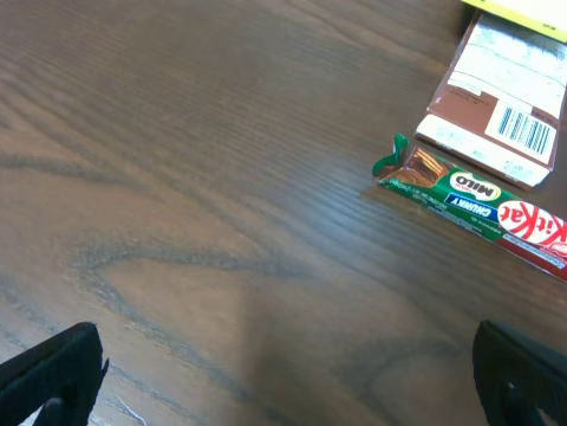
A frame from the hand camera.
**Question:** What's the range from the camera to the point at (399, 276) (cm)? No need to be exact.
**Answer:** I'd estimate 20 cm.

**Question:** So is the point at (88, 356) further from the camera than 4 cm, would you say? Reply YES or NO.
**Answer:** YES

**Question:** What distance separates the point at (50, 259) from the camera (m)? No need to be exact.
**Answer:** Around 0.18 m.

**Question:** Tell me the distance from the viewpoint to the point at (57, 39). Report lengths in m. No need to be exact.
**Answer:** Close to 0.26 m.

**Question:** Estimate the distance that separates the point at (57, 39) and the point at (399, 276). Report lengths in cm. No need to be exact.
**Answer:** Estimated: 27 cm.

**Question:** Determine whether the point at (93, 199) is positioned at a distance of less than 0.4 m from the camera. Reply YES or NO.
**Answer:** YES

